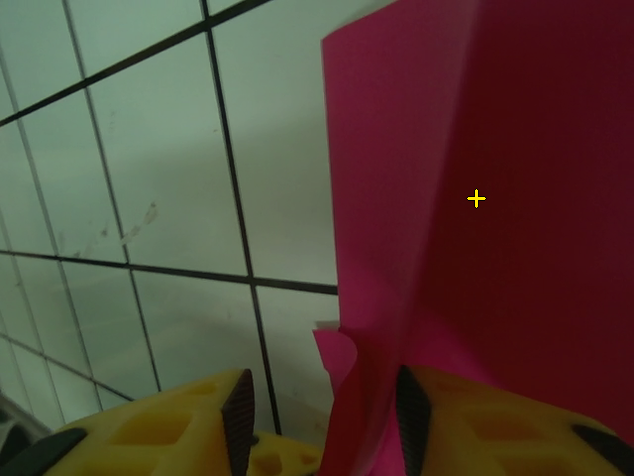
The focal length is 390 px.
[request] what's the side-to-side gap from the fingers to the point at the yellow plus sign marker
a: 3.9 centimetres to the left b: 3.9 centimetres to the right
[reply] b
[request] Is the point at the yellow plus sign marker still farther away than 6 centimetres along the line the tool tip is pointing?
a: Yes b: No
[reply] b
